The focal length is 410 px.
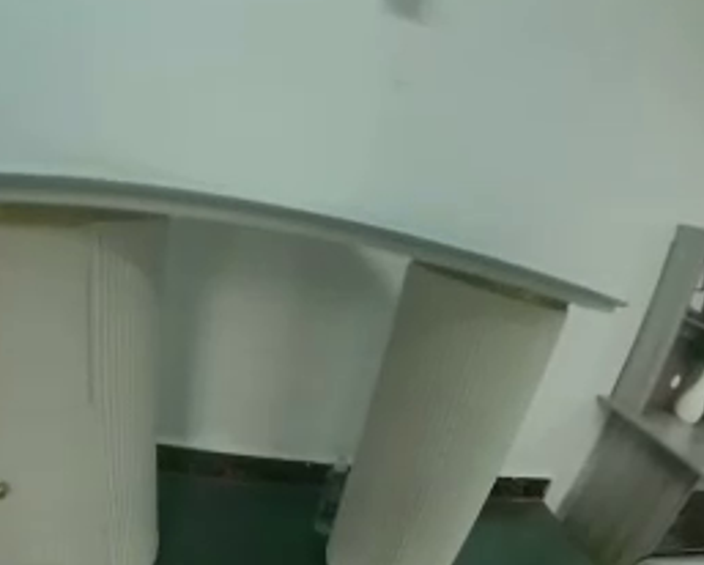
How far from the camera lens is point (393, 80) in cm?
92.2

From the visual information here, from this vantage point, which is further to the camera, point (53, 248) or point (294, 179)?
point (294, 179)

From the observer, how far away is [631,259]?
1.147m

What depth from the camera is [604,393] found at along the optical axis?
4.048 feet

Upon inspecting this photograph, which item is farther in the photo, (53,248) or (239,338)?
(239,338)

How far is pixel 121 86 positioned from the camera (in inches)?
31.64

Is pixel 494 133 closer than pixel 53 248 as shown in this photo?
No

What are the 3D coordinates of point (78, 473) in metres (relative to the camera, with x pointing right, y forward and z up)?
(-0.372, 0.445, -0.238)

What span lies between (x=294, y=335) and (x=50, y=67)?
0.823 m

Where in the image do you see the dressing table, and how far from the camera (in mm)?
(80, 357), 432 mm

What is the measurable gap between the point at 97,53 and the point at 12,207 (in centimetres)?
62.8

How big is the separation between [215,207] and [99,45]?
70.2 cm

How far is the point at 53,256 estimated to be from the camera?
38.5 centimetres

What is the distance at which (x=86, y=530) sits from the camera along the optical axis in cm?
46.1

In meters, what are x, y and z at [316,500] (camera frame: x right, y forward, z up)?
(-0.094, 0.998, -0.582)

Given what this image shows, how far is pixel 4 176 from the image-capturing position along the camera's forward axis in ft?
0.960

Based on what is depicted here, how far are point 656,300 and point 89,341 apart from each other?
1484 millimetres

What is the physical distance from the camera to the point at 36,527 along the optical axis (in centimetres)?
41.2
